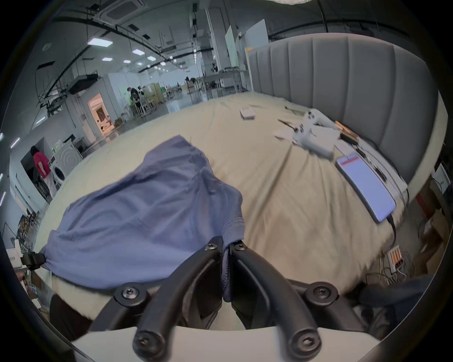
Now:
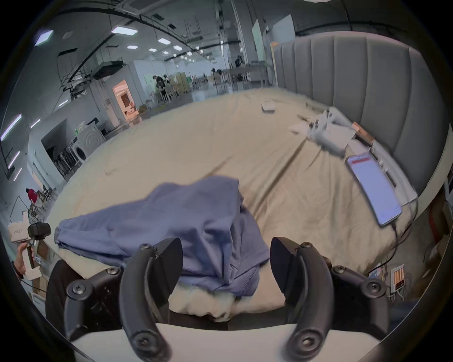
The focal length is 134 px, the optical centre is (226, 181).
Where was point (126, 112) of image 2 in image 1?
[102, 127]
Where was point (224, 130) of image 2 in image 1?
[204, 141]
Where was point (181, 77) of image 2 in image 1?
[155, 88]
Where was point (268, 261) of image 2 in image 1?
hidden
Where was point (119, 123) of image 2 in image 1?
[95, 139]
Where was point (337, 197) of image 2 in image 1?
[332, 202]
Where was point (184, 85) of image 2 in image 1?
[158, 95]
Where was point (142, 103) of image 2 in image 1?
[117, 117]
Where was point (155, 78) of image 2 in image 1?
[129, 90]
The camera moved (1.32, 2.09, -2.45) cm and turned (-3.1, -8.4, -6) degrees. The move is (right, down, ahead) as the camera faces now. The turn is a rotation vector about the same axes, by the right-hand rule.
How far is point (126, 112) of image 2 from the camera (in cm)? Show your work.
Same point in image 1: (102, 127)
Lens distortion: too large to triangulate
Depth ≈ 533.9 cm
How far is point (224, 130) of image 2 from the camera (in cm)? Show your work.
Same point in image 1: (204, 141)
Lens distortion: small
Without the rotation = (204, 141) rotated by (3.1, 8.4, 6) degrees = (228, 132)
Shift in x = 228 - 224 = 4 px, too small to triangulate
Depth ≈ 43.7 cm
